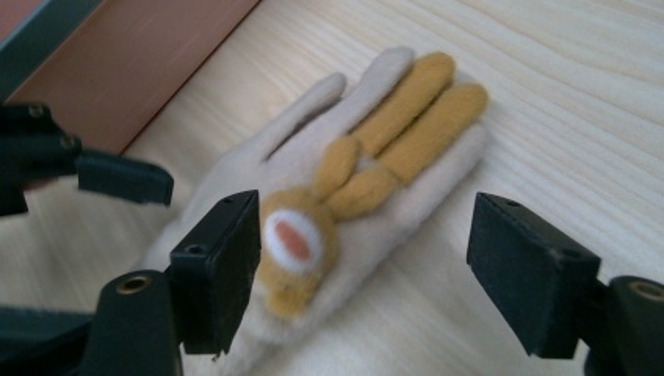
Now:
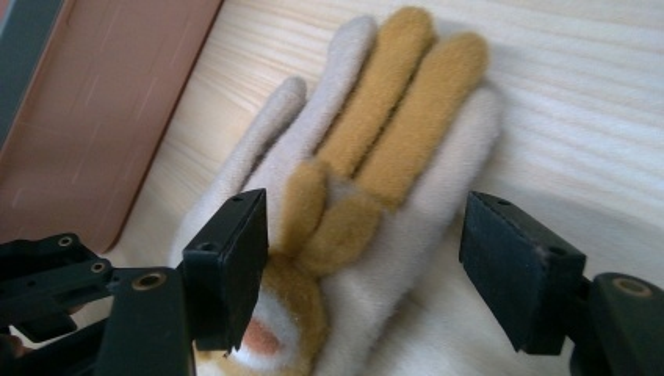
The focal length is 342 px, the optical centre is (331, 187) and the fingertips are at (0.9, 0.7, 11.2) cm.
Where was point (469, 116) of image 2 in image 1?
[466, 139]
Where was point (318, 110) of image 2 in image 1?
[360, 103]
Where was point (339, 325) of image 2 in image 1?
[345, 258]
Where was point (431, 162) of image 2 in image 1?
[435, 161]
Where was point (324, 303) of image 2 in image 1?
[337, 240]
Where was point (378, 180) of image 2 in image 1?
[396, 163]
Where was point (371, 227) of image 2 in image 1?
[387, 193]
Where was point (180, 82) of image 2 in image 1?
[216, 43]
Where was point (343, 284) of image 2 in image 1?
[354, 229]
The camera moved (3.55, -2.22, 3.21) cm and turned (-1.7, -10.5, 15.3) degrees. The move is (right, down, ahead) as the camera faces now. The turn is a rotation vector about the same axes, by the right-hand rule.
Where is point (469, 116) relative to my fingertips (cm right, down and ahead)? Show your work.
In image 1: (466, 139)
Lens distortion: small
Corrected for the turn = (466, 139) rotated by (1.7, 10.5, -15.3) degrees = (524, 78)
Parallax in x = 524 - 469 = 55 px
Pixels from centre = 524 - 331 = 193 px
Depth = (focal length * move right - pixels from centre * move ahead) / parallax = (342 * 3.55 - 193 * 3.21) / 55 = (1214.1 - 619.53) / 55 = 594.57 / 55 = 10.8 cm
Right of the camera = (x - centre x) * depth / focal length = (469 - 331) * 10.8 / 342 = 4.4 cm
Down from the camera = (y - centre y) * depth / focal length = (116 - 187) * 10.8 / 342 = -2.2 cm
Offset = (right, down, depth) - fingertips = (4.4, -2.2, 10.8) - (0.9, 0.7, 11.2) = (3.5, -2.9, -0.4) cm
Would the fingertips close on that exact spot? no
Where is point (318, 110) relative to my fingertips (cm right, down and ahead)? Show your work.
In image 1: (360, 103)
Lens distortion: small
Corrected for the turn = (360, 103) rotated by (1.7, 10.5, -15.3) degrees = (399, 76)
Parallax in x = 399 - 318 = 81 px
Pixels from centre = 399 - 331 = 68 px
Depth = (focal length * move right - pixels from centre * move ahead) / parallax = (342 * 3.55 - 68 * 3.21) / 81 = (1214.1 - 218.28) / 81 = 995.82 / 81 = 12.3 cm
Right of the camera = (x - centre x) * depth / focal length = (318 - 331) * 12.3 / 342 = -0.5 cm
Down from the camera = (y - centre y) * depth / focal length = (110 - 187) * 12.3 / 342 = -2.8 cm
Offset = (right, down, depth) - fingertips = (-0.5, -2.8, 12.3) - (0.9, 0.7, 11.2) = (-1.4, -3.5, 1.1) cm
Would the fingertips close on that exact spot? no
